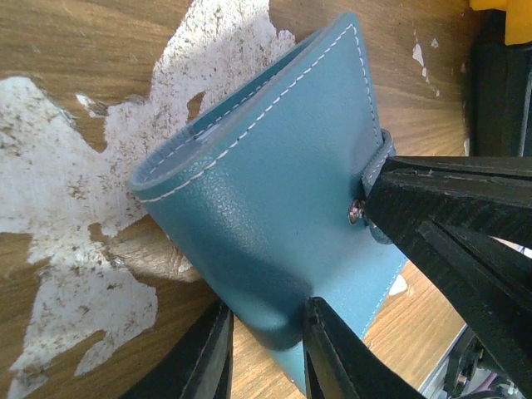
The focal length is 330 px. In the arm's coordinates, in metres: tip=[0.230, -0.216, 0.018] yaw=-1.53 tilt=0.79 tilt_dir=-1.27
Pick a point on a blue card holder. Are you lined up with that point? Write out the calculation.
Blue card holder: at (275, 183)
Going straight down, the gripper lands at: (267, 319)
Gap right in the picture ≈ -0.006 m, ignoring height (the point only appears right of the landing spot because of the viewpoint)
Gap up in the picture ≈ 0.043 m
Picture right, in the arm's axes = (cos(yaw), sin(yaw)) = (cos(-1.53), sin(-1.53)) = (0.041, -0.999)
Picture up, in the arm's axes = (-sin(yaw), cos(yaw)) = (0.999, 0.041)
Move = gap right × picture right + gap up × picture up = -0.006 × (0.041, -0.999) + 0.043 × (0.999, 0.041) = (0.043, 0.008) m
Target = tip + move = (0.230, -0.216) + (0.043, 0.008) = (0.273, -0.208) m
Length of the move = √(0.043² + 0.008²) = 0.044 m
Lined up (within 0.02 m)? 0.044 ≥ 0.02, so no
